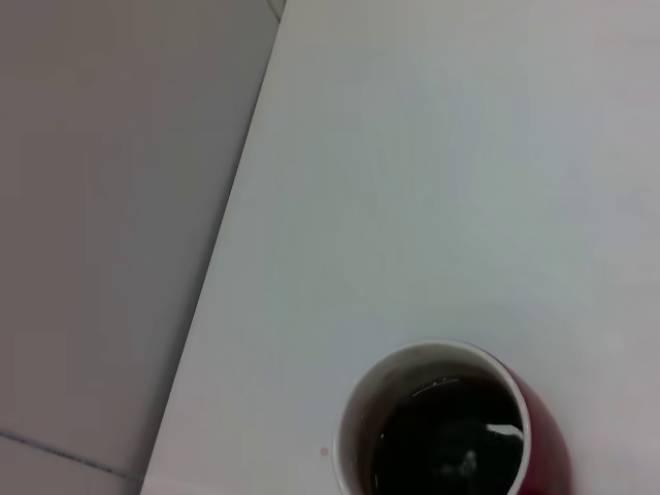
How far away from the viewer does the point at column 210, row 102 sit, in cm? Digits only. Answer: 48.7
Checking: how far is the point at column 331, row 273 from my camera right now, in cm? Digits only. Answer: 41.0
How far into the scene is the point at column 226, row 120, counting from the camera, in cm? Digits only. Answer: 50.3
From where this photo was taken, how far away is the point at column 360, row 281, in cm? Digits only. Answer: 39.7
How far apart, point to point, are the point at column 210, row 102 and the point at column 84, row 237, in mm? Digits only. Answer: 165
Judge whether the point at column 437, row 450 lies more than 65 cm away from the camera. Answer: no
